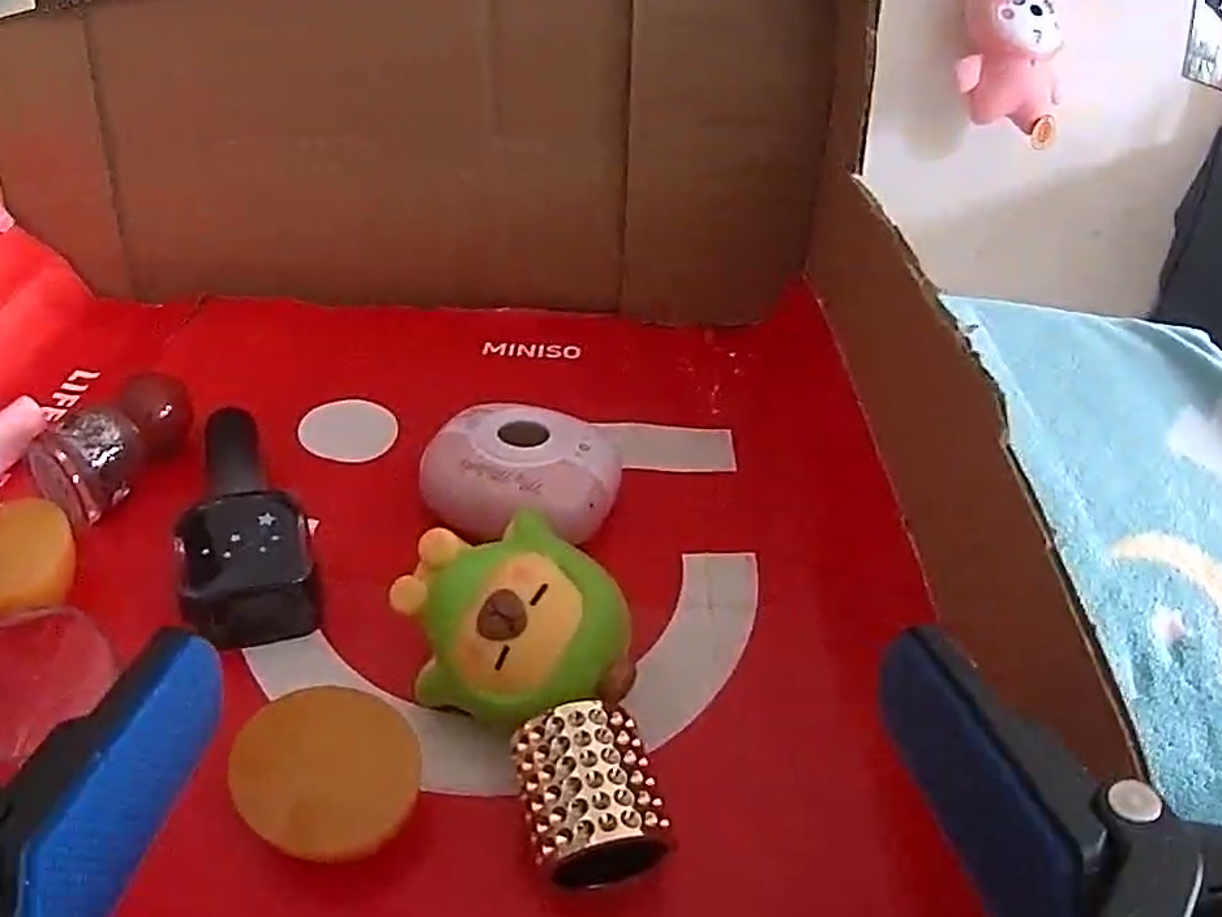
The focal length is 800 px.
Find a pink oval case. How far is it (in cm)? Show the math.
Location: (521, 478)
Edge pixels: (417, 469), (621, 475)
Apparent size = √((621 - 417)² + (475 - 469)²) = 204 px
Physical size ≈ 5.3 cm
Depth = focal length · physical size / apparent size = 800 · 5.3 / 204 = 20.8 cm
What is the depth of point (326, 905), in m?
0.125
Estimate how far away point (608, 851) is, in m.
0.128
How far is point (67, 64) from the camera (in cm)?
25.9
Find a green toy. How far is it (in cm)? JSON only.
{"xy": [527, 626], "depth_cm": 14.6}
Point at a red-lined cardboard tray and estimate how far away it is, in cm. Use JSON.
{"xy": [806, 866], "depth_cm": 13.0}
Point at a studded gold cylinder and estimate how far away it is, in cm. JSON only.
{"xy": [591, 788], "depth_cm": 12.6}
